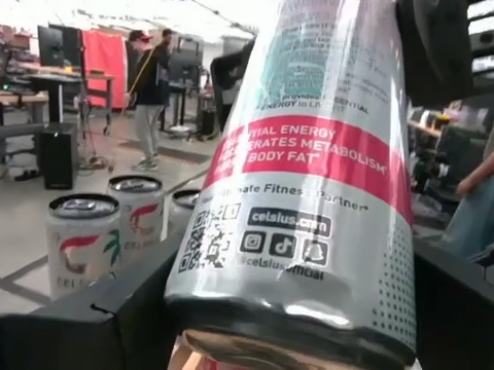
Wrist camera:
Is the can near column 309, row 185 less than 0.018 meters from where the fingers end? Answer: no
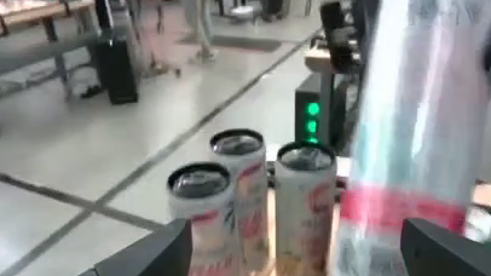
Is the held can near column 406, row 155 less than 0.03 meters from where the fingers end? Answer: no
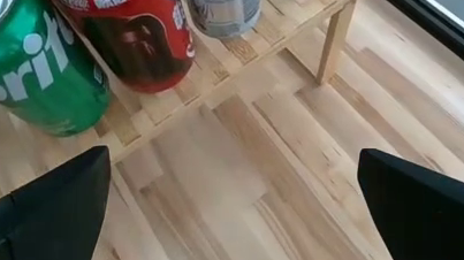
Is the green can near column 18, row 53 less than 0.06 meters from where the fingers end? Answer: no
